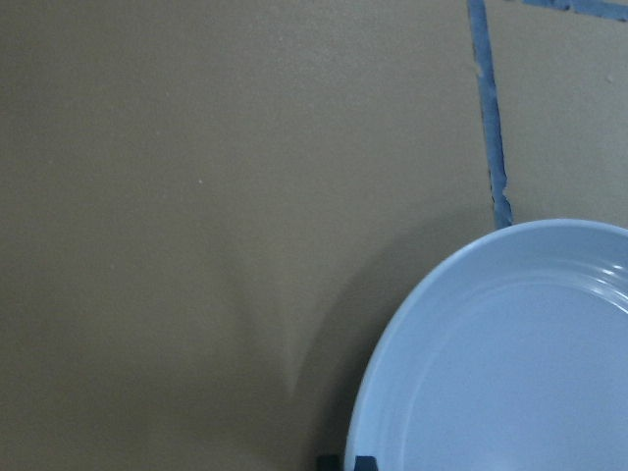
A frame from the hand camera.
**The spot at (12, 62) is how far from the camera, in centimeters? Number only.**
16.6

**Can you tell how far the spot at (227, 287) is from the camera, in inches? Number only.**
7.0

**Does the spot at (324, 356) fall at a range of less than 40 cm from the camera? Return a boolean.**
true

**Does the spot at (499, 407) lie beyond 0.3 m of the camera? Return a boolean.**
false

